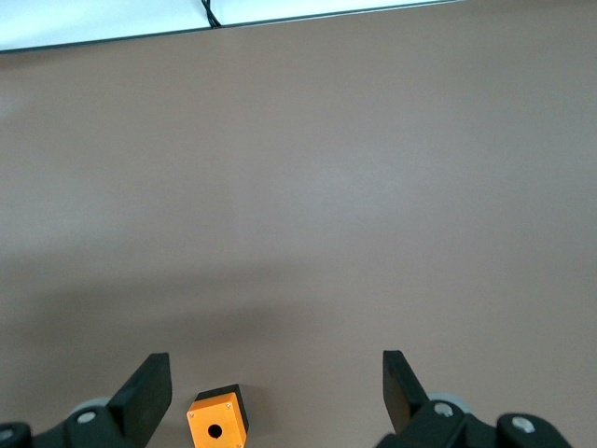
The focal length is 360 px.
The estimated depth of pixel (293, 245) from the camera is 60.6 centimeters.
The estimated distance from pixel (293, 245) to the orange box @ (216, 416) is 29.2 centimeters.
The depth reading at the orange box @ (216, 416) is 55.3 centimeters.
